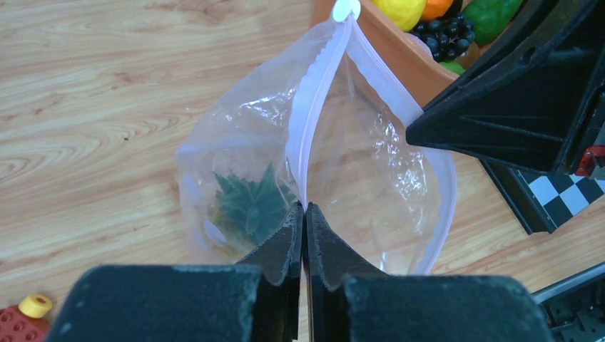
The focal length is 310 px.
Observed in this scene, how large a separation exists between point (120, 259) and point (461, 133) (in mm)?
394

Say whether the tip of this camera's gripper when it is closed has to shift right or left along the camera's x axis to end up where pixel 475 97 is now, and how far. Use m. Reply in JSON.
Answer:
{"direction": "right", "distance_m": 0.085}

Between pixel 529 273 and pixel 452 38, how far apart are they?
36.0cm

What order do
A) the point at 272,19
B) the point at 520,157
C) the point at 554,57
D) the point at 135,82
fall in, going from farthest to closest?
the point at 272,19 → the point at 135,82 → the point at 520,157 → the point at 554,57

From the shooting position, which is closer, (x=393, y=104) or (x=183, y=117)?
(x=393, y=104)

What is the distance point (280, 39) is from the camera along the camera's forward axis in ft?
1.575

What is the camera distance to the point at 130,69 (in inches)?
16.98

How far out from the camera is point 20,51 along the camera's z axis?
41.4cm

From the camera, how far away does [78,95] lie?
41.1 centimetres

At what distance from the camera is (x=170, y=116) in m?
0.424

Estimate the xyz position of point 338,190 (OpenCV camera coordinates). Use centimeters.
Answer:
(4.3, 2.3, 43.4)

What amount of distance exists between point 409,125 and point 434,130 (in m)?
0.015

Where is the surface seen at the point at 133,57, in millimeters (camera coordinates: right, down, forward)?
(-250, -167, 436)

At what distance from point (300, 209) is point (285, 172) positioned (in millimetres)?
21

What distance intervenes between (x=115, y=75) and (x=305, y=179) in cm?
41.8

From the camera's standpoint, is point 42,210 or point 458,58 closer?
point 42,210

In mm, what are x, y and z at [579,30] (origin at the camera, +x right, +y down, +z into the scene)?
(102, -54, 115)

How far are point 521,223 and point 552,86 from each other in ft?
1.345

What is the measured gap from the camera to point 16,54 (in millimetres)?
412

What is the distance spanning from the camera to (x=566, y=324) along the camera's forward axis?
431 mm

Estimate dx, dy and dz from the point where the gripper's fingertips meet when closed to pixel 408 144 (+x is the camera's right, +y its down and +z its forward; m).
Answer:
(0.067, -0.037, 0.053)

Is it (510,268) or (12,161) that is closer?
(12,161)

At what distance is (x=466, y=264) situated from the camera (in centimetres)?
43.7

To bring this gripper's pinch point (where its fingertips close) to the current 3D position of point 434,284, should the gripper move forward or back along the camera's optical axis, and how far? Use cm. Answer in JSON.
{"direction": "back", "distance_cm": 11.6}

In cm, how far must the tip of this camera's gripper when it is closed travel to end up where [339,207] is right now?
28.5

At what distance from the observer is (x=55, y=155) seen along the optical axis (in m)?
0.389

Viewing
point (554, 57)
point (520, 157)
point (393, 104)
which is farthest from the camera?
point (393, 104)
